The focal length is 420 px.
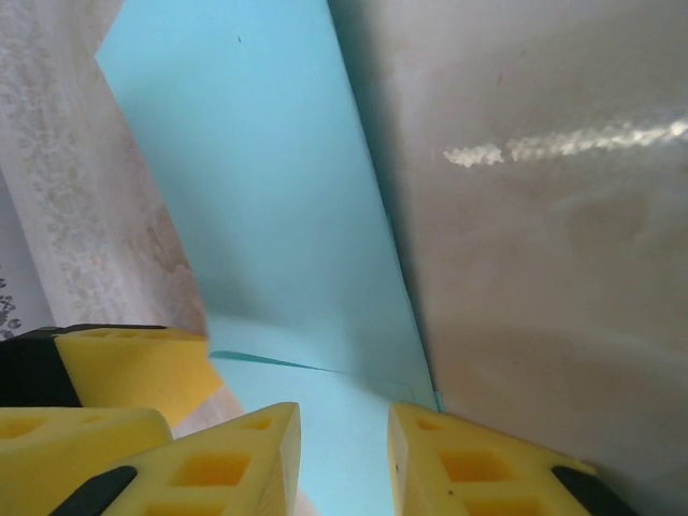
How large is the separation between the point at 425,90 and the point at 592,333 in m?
0.044

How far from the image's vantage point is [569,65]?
0.171 ft

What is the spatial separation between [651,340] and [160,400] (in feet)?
0.482

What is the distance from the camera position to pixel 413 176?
74mm

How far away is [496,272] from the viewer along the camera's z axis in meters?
0.067

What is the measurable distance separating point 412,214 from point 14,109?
15.06 inches

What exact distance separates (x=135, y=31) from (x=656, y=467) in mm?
156

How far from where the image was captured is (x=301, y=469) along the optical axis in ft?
0.442

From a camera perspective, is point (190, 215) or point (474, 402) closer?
point (474, 402)

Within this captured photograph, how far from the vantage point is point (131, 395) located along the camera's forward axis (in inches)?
5.81

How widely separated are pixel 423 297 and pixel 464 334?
0.010 meters

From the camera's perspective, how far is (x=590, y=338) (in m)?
0.059

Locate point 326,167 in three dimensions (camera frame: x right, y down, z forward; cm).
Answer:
(-0.4, -2.0, 8.7)

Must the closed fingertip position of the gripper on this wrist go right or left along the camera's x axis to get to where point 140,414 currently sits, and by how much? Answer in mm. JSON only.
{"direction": "left", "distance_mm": 53}

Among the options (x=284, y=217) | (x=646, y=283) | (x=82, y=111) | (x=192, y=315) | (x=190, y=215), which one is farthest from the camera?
(x=82, y=111)

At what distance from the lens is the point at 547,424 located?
0.068 metres

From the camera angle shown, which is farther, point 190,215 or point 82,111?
point 82,111

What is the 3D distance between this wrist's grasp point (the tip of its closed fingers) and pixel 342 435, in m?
0.023

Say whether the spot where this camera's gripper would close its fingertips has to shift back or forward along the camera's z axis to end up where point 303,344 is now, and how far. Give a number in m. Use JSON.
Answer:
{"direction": "forward", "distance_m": 0.020}

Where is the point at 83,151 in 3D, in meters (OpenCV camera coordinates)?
(-0.136, -0.058, 0.218)

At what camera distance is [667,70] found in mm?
46

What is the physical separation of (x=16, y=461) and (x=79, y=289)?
0.985 ft

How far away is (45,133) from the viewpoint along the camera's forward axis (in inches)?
10.66

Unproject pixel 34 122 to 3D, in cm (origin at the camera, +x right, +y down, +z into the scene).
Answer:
(-21.1, -9.6, 28.5)

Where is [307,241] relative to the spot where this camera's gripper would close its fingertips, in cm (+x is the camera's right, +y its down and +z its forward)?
(-0.9, -4.0, 0.6)

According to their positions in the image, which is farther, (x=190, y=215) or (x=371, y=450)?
(x=190, y=215)

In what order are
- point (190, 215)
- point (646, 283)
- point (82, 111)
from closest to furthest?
point (646, 283), point (190, 215), point (82, 111)
